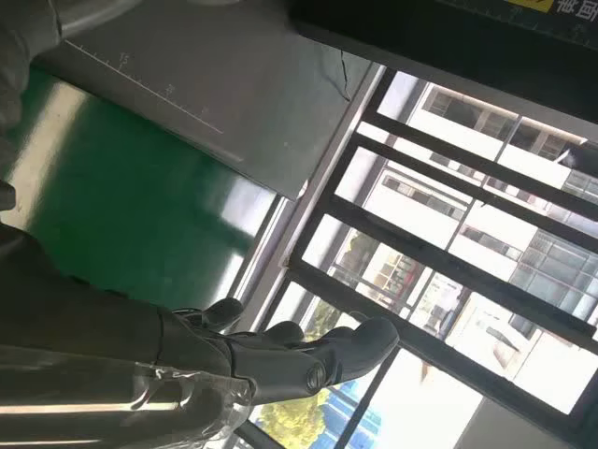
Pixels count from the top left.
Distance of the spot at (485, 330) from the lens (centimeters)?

252.4 centimeters.

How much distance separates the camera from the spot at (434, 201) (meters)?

2.770 meters.

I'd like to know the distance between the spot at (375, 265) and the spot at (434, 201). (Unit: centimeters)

59.3 centimeters.

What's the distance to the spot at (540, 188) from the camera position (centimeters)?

254.3 centimeters.

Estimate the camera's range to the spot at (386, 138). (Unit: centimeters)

294.1 centimeters.

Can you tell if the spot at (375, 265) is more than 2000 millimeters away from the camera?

Yes.

